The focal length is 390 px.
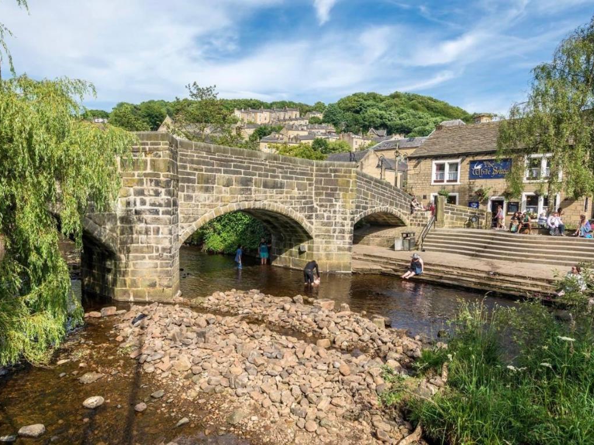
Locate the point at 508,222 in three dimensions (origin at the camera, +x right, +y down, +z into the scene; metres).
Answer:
(12.51, -0.02, 24.34)

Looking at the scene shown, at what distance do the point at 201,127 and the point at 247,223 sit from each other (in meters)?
9.54

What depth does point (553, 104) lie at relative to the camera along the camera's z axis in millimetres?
16508

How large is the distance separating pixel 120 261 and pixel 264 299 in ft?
14.1

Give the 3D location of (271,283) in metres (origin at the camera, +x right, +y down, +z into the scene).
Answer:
(-0.98, 2.29, 14.68)

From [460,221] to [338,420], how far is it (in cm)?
1964

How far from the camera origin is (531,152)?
1861 centimetres

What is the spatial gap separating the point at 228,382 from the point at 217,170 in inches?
296

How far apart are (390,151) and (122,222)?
40389 mm

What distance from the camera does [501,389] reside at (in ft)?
16.7

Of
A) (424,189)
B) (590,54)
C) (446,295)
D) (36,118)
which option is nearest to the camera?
(36,118)

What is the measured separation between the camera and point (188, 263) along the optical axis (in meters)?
17.9

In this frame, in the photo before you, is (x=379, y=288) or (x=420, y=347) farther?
(x=379, y=288)

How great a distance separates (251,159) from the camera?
13.4m

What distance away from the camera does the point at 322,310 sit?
407 inches

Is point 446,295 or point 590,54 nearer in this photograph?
point 446,295

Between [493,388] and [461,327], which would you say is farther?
[461,327]

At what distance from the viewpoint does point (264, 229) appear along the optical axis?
20925mm

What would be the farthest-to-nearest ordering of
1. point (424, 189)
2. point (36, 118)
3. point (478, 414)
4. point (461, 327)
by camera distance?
point (424, 189), point (461, 327), point (36, 118), point (478, 414)

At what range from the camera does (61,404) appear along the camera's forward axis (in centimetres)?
570

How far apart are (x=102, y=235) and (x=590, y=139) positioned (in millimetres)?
18840

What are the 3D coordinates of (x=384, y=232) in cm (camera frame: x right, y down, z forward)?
(475, 55, 2180)

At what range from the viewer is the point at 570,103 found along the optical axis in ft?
54.0
